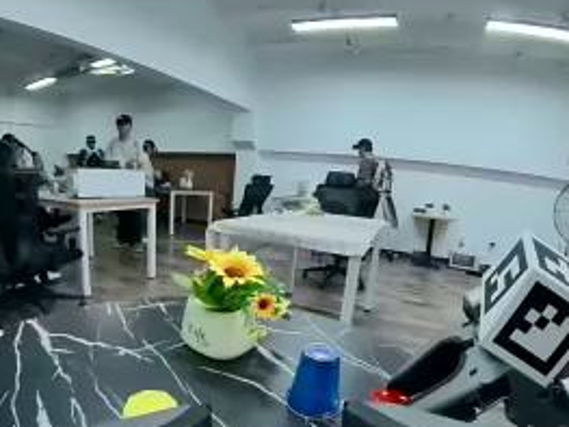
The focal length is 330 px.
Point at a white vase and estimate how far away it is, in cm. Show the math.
Position in the image: (215, 334)
Opposite edges: (183, 321), (253, 343)
Span in the image = √((253 − 183)² + (343 − 321)²) = 73 px
Real span ≈ 11.9 cm
Distance from the camera = focal length × real span ÷ span in the image = 330 × 11.9 ÷ 73 = 53.8 cm
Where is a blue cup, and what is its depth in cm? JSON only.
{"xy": [314, 395], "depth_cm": 38.6}
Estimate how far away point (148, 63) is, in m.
3.231
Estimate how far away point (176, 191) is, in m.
5.297
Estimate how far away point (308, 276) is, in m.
3.654
